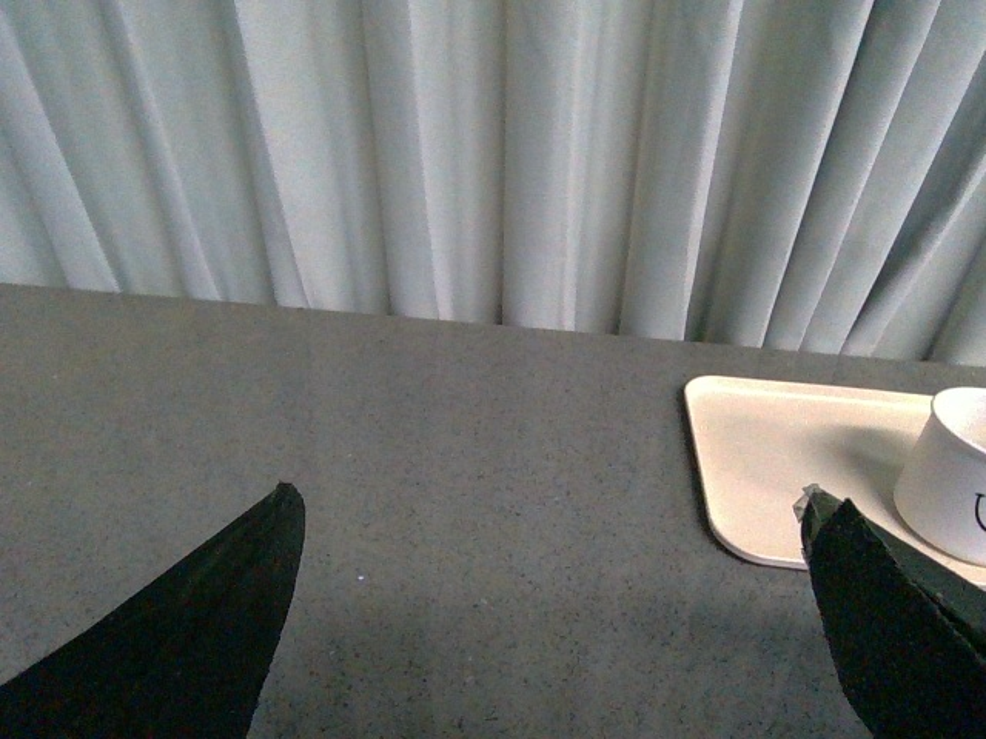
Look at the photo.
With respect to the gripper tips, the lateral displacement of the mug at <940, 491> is 27.6 cm to the right.
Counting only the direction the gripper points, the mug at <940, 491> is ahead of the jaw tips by 22.1 cm.
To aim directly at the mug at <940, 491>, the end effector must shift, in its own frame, down.
